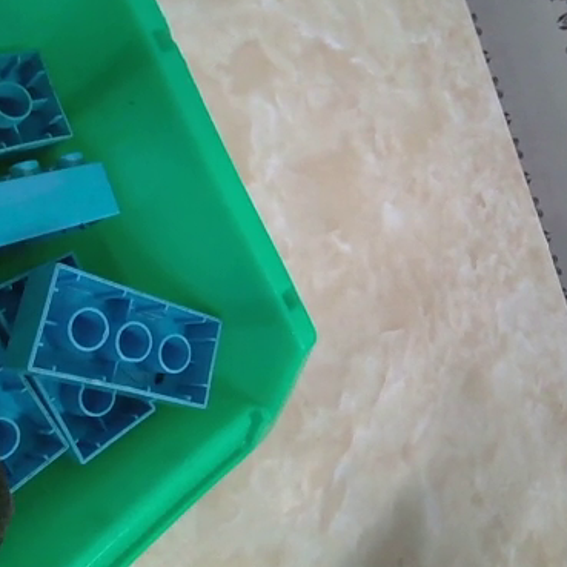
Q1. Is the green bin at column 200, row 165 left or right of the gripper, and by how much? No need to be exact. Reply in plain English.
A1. The side-to-side move that centers the gripper on the green bin at column 200, row 165 is 31 millimetres to the left.

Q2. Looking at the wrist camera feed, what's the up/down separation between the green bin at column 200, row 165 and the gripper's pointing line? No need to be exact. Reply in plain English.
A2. To bring the jaws onto the green bin at column 200, row 165 vertically in the wrist view, the gripper should travel 17 millimetres up.

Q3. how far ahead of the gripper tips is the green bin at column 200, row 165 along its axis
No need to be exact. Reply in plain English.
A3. Along where the gripper points, the separation between its tips and the green bin at column 200, row 165 is 111 millimetres.

